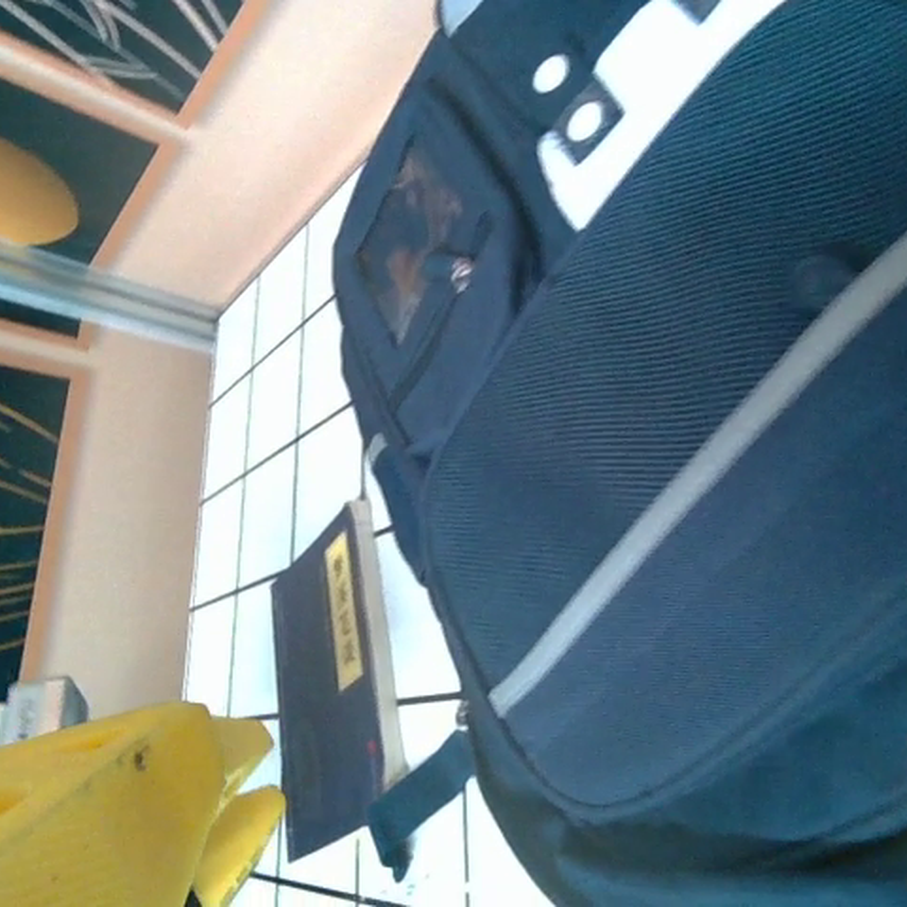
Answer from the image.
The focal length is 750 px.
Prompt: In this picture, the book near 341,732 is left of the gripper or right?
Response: left

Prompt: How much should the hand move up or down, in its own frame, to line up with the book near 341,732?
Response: down by 26.0 centimetres

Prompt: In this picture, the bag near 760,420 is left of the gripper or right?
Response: right

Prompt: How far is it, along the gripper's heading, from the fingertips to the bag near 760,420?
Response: 10.1 centimetres

